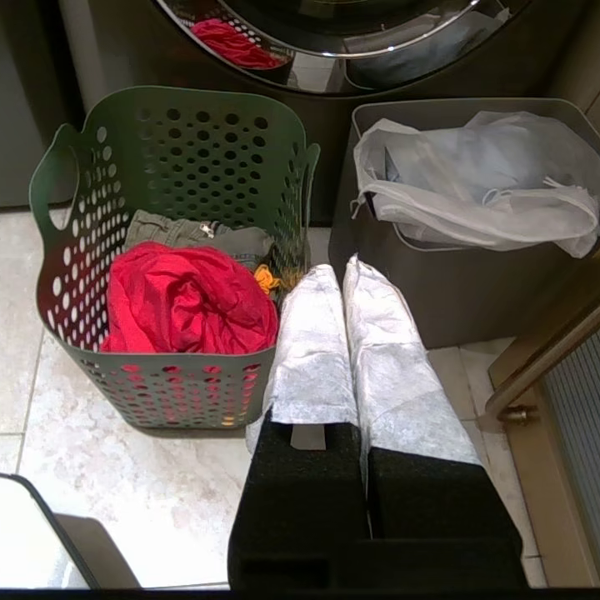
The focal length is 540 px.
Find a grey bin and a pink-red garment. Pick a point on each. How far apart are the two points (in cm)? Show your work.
Grey bin: pixel (473, 288), depth ≈ 73.5 cm
Pink-red garment: pixel (192, 305), depth ≈ 68.3 cm
Offset in the image plane ≈ 37.7 cm
Depth offset = 73.5 - 68.3 = 5.2 cm
Total distance = sqrt(offset in the image plane^2 + depth offset^2) = sqrt(37.7^2 + 5.2^2) = 38.1 cm
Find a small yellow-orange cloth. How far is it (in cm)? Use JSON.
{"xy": [262, 273], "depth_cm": 79.2}
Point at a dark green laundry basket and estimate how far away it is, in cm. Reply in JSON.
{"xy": [196, 155], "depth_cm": 78.1}
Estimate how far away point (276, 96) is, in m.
0.746
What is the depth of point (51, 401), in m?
0.767
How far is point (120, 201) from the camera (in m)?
0.777
